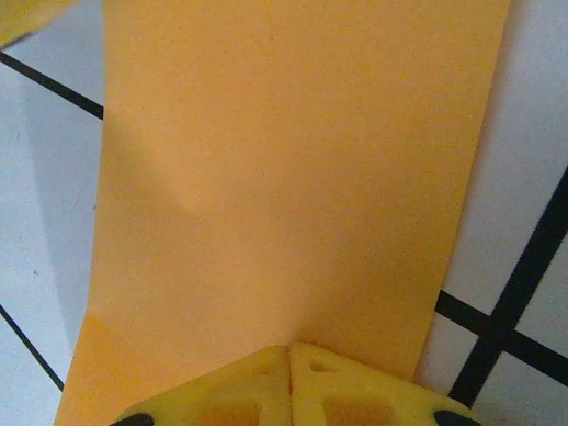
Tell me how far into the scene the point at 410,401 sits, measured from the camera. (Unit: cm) 6.6
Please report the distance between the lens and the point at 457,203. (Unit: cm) 7.2
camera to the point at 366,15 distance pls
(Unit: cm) 7.9
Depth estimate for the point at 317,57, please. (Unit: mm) 85
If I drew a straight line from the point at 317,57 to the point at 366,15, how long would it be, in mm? 12
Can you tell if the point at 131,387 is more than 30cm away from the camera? No.
